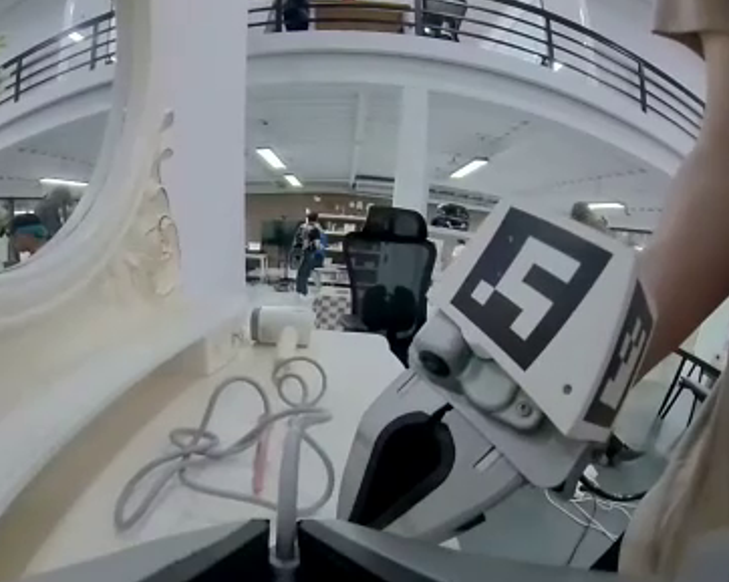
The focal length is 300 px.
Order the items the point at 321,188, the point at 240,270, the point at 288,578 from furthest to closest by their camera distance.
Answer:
the point at 321,188, the point at 240,270, the point at 288,578

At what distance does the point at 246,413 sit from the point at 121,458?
153 millimetres

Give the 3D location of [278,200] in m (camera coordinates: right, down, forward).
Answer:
(-1.232, -1.408, 4.551)

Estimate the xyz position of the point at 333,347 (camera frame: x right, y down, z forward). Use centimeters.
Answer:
(-6.0, 11.1, 59.9)

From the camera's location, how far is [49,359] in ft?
0.639

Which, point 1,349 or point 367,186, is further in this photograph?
point 367,186

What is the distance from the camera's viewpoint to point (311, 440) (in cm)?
29.1

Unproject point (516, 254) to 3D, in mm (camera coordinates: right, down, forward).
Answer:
(67, -18, 138)

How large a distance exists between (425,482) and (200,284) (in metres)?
0.630

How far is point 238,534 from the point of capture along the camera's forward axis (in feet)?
0.226

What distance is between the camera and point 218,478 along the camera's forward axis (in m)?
0.211

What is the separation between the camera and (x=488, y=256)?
15.0 centimetres

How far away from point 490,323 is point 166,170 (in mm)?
532

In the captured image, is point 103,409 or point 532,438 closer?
point 532,438

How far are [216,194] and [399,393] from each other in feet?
2.464

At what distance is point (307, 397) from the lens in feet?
1.247

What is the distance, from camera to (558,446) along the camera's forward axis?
4.44 inches

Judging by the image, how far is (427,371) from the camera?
163mm

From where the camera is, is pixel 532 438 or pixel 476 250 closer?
pixel 532 438

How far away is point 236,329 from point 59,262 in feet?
0.958

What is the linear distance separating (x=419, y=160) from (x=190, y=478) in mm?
2974

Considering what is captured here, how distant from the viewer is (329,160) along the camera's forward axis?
4.562 m

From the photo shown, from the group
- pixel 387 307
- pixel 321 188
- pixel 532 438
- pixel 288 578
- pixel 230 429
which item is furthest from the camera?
pixel 321 188
